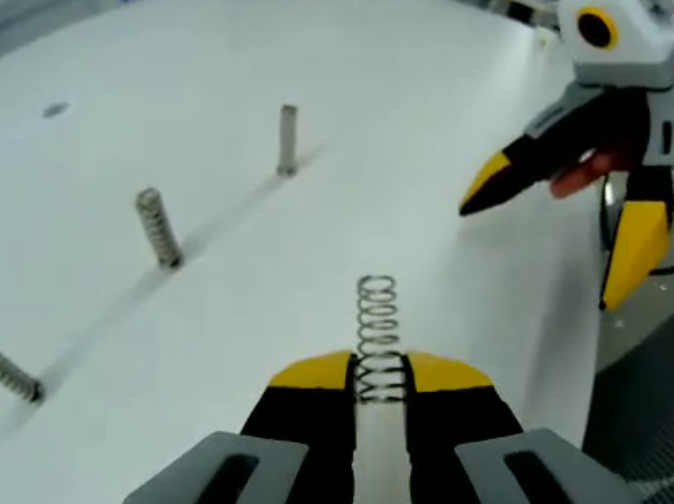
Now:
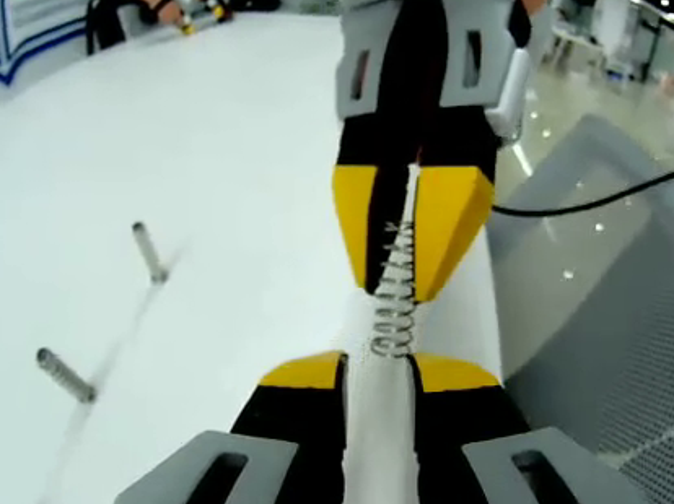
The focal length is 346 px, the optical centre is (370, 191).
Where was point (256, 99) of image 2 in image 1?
[396, 52]
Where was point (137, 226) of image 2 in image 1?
[286, 108]
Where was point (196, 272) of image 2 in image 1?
[327, 175]
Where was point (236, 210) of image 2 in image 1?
[375, 134]
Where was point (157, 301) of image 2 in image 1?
[280, 190]
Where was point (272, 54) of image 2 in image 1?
[410, 20]
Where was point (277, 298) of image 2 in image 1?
[407, 218]
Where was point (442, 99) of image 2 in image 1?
moved
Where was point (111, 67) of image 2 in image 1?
out of view
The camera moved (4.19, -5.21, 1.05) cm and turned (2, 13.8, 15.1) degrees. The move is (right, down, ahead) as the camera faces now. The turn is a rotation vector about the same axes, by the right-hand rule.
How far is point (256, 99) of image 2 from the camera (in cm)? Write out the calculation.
In image 1: (396, 52)
Lens distortion: too large to triangulate
Depth by eye ≈ 55.1 cm
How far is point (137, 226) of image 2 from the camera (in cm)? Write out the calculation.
In image 1: (286, 108)
Lens distortion: too large to triangulate
Depth by eye ≈ 21.1 cm
